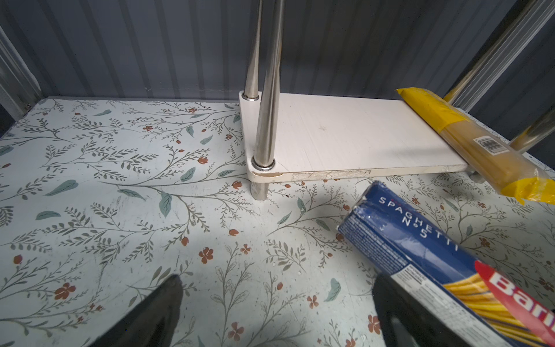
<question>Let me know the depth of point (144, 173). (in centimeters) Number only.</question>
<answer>29</answer>
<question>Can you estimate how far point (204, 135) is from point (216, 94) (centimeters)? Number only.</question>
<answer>17</answer>
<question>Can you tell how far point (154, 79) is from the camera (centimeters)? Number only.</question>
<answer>43</answer>
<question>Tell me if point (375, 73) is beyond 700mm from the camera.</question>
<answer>no</answer>
